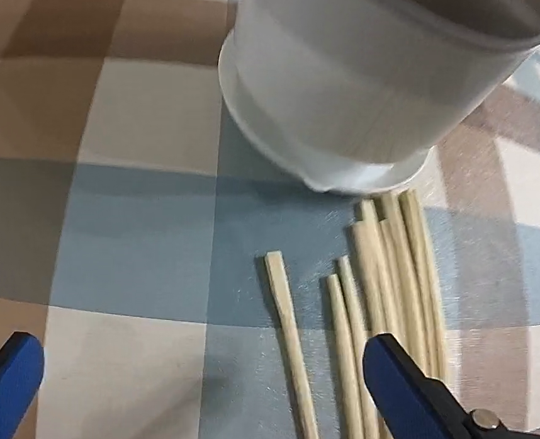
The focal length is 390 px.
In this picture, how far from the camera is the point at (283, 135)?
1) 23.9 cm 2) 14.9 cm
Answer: 2
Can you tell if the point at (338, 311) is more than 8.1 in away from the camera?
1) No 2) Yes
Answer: 1
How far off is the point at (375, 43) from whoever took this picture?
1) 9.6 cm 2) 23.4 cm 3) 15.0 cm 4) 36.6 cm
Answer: 1
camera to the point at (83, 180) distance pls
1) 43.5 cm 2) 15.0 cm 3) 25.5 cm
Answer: 2
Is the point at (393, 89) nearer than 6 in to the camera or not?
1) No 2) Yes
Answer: 2
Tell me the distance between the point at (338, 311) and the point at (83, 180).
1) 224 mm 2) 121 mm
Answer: 2
